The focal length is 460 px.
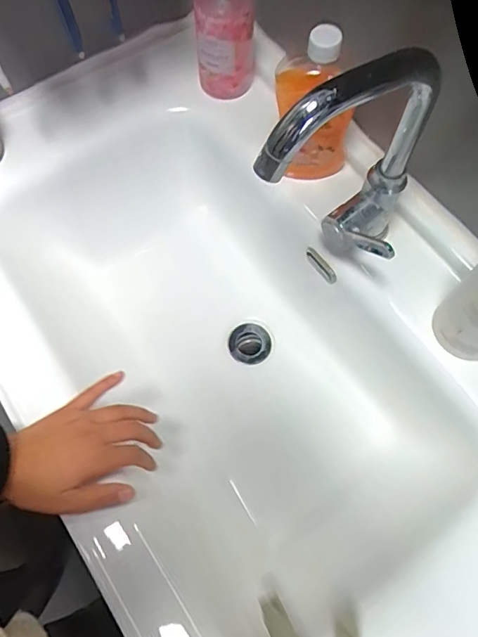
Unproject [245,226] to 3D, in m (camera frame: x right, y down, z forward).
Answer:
(0.009, -0.129, 0.654)

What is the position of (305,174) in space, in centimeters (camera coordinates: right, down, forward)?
(8.1, -17.5, 56.2)

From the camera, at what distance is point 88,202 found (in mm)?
610

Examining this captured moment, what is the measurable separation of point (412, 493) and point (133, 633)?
0.980 ft

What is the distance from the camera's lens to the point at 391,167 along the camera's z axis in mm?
445

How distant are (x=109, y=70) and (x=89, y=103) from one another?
0.052m

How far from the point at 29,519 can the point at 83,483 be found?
1.117 ft

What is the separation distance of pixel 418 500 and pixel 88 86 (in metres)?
0.640

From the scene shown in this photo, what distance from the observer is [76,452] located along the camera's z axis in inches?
15.72

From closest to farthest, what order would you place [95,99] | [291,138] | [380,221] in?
[291,138] → [380,221] → [95,99]

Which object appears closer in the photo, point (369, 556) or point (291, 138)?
point (291, 138)

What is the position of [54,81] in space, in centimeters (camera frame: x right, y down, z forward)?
(-23.9, -30.7, 60.2)

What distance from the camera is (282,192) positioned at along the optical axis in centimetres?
63.1

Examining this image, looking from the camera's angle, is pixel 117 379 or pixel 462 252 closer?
pixel 117 379

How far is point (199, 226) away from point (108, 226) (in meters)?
0.123

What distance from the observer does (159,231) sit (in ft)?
2.120

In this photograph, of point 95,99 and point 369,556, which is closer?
point 369,556

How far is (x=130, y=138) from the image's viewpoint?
610mm

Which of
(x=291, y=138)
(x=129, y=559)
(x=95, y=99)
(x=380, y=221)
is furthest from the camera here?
(x=95, y=99)

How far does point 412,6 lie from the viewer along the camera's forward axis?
67.5cm

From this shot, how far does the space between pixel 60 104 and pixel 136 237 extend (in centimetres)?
19.4

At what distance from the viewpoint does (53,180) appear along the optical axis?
58.7 cm

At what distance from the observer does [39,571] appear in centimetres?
65.7
